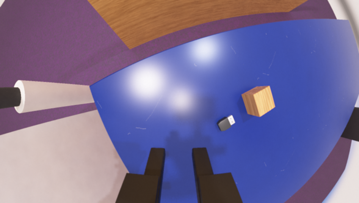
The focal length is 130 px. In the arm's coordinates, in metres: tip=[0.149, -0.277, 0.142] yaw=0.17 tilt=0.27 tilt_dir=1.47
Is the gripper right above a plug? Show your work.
Plug: at (225, 123)
Spot straight below the gripper: (174, 125)
Offset right in the image ~ 0.090 m
Offset up in the image ~ 0.003 m
Image right, in the arm's axes = (cos(yaw), sin(yaw)) = (cos(0.17), sin(0.17)) = (0.986, 0.169)
Image up, in the arm's axes = (-sin(yaw), cos(yaw)) = (-0.169, 0.986)
Move = offset right * image right + offset up * image up = 0.090 * (0.986, 0.169) + 0.003 * (-0.169, 0.986) = (0.088, 0.018) m
Goal = tip + move = (0.149, -0.277) + (0.088, 0.018) = (0.237, -0.259) m
Length of the move = sqrt(0.088**2 + 0.018**2) = 0.090 m
Lined up (within 0.02 m)? 0.090 >= 0.02, so no
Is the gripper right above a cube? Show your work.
Cube: at (259, 100)
Spot straight below the gripper: (174, 125)
Offset right in the image ~ 0.138 m
Offset up in the image ~ 0.043 m
Image right, in the arm's axes = (cos(yaw), sin(yaw)) = (cos(0.17), sin(0.17)) = (0.986, 0.169)
Image up, in the arm's axes = (-sin(yaw), cos(yaw)) = (-0.169, 0.986)
Move = offset right * image right + offset up * image up = 0.138 * (0.986, 0.169) + 0.043 * (-0.169, 0.986) = (0.129, 0.066) m
Goal = tip + move = (0.149, -0.277) + (0.129, 0.066) = (0.278, -0.211) m
Length of the move = sqrt(0.129**2 + 0.066**2) = 0.145 m
Lined up (within 0.02 m)? 0.145 >= 0.02, so no
